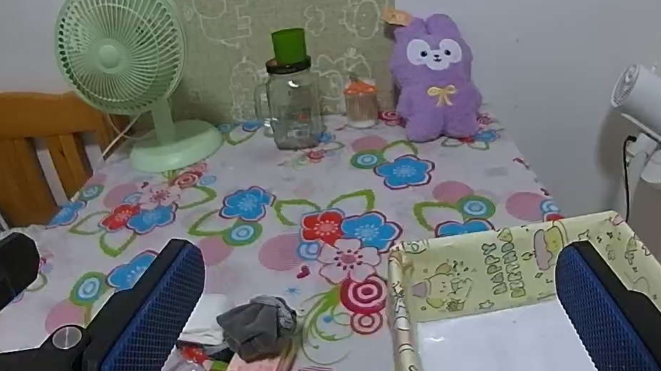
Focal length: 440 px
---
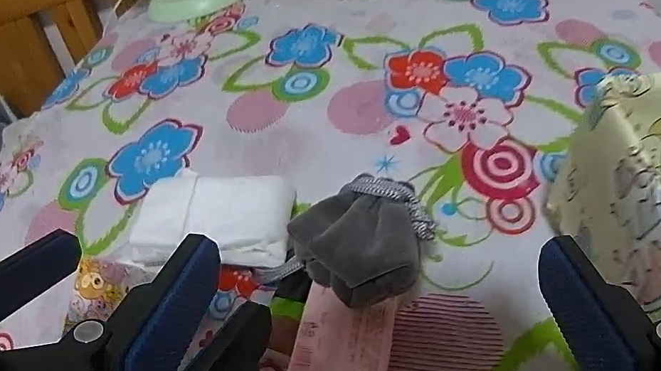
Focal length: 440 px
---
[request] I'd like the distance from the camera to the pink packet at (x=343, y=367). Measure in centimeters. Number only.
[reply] 15.6
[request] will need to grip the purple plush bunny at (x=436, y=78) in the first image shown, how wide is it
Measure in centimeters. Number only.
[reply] 12.7
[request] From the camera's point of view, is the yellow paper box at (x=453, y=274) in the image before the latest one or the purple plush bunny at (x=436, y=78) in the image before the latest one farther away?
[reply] purple plush bunny
